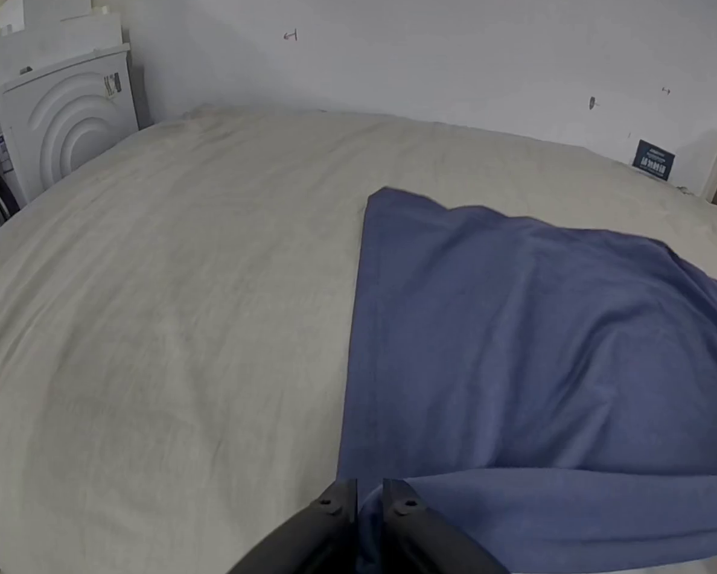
Weighing the spot at [487, 71] against the spot at [122, 328] for camera distance, the nearer is the spot at [122, 328].
From the viewpoint of this photo, the spot at [316, 239] is 0.365 m away.
The offset in depth of the spot at [548, 229] relative to the spot at [177, 508] is 0.242 m.
The distance from the camera to the spot at [289, 292] comes out to 0.300 m.
From where the picture was taken, the spot at [404, 297] is about 0.292 m away.
